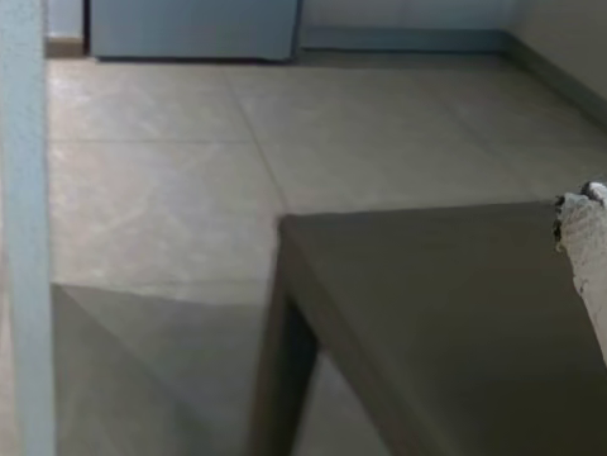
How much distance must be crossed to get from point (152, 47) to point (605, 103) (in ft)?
4.103

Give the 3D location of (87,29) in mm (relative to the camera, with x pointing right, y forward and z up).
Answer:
(-622, 2312, 571)

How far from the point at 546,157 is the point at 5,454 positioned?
5.138ft

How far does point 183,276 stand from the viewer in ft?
4.988

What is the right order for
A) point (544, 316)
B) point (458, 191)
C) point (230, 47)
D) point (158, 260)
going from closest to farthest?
point (544, 316) → point (158, 260) → point (458, 191) → point (230, 47)

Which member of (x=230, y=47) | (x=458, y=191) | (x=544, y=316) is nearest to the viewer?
(x=544, y=316)

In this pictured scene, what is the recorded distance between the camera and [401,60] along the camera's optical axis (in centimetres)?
266.0

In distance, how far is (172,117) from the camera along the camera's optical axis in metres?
2.114

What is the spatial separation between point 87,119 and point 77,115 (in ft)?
0.100

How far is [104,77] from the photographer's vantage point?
7.430 feet

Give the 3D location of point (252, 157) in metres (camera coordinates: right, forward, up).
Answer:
(-0.129, 1.977, 0.168)

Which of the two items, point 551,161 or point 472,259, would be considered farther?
point 551,161

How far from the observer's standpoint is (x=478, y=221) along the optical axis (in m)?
0.682

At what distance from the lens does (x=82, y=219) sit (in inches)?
64.55

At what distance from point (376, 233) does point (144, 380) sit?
730mm

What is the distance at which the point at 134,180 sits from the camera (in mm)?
1803

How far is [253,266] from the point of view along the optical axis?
158.5cm

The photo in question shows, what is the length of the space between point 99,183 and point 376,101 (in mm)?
909

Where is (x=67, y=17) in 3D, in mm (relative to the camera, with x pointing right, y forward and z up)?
(-680, 2308, 609)

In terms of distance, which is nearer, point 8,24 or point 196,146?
point 8,24

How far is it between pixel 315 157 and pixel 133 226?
21.64 inches

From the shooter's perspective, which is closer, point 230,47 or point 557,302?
point 557,302

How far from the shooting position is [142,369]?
1292mm
